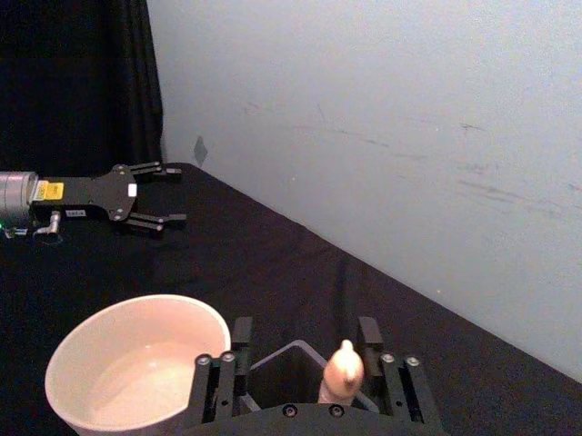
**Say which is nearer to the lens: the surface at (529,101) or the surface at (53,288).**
the surface at (529,101)

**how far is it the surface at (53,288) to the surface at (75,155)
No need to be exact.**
578mm

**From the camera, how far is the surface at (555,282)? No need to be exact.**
353mm

